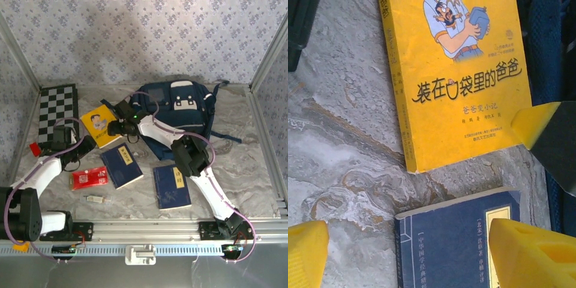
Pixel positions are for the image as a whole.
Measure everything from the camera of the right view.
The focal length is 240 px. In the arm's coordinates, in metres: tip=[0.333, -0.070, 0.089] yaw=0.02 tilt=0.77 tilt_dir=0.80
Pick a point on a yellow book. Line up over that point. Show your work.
Yellow book: at (461, 90)
Going straight down, the gripper lands at: (342, 202)
Error right in the picture ≈ 0.089 m
Error up in the picture ≈ 0.082 m
Picture right, in the arm's axes = (cos(yaw), sin(yaw)) = (cos(0.02), sin(0.02)) = (1.000, 0.020)
Picture up, in the arm's axes = (-sin(yaw), cos(yaw)) = (-0.020, 1.000)
Move = error right * picture right + error up * picture up = 0.089 * (1.000, 0.020) + 0.082 * (-0.020, 1.000) = (0.087, 0.084) m
Goal = tip + move = (0.333, -0.070) + (0.087, 0.084) = (0.420, 0.014) m
Distance to move = sqrt(0.087^2 + 0.084^2) = 0.121 m
Lined up to begin with (within 0.02 m)? 0.121 >= 0.02, so no
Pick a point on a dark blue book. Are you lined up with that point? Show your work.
Dark blue book: at (456, 246)
Going straight down, the gripper lands at: (342, 202)
Error right in the picture ≈ 0.089 m
Error up in the picture ≈ -0.043 m
Picture right, in the arm's axes = (cos(yaw), sin(yaw)) = (cos(0.02), sin(0.02)) = (1.000, 0.020)
Picture up, in the arm's axes = (-sin(yaw), cos(yaw)) = (-0.020, 1.000)
Move = error right * picture right + error up * picture up = 0.089 * (1.000, 0.020) + (-0.043) * (-0.020, 1.000) = (0.090, -0.041) m
Goal = tip + move = (0.333, -0.070) + (0.090, -0.041) = (0.423, -0.111) m
Distance to move = sqrt(0.090^2 + (-0.041)^2) = 0.099 m
Lined up (within 0.02 m)? 0.099 >= 0.02, so no
